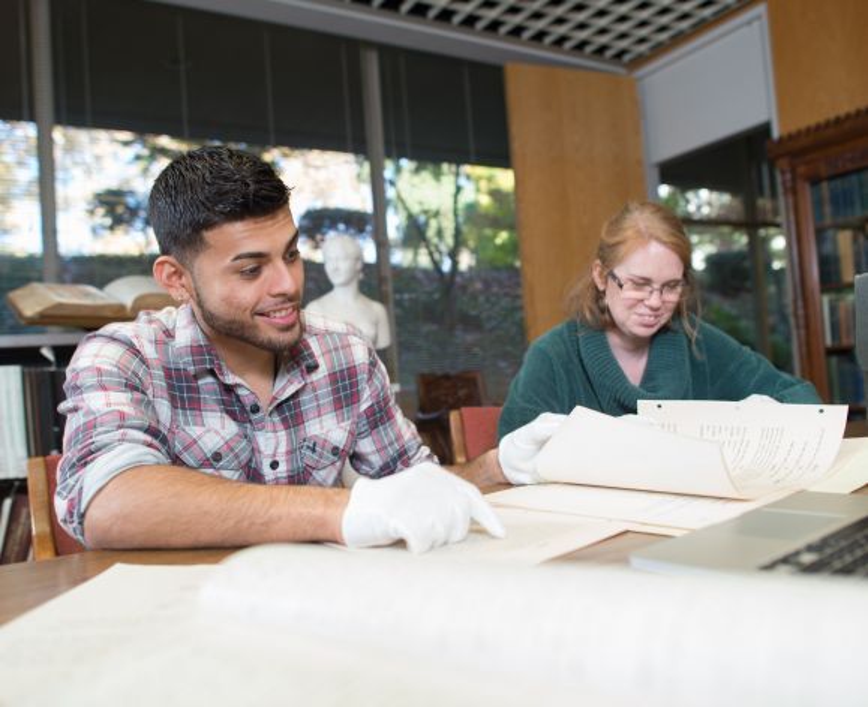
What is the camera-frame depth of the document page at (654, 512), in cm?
82.7
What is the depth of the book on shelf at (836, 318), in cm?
393.0
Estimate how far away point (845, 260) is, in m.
3.885
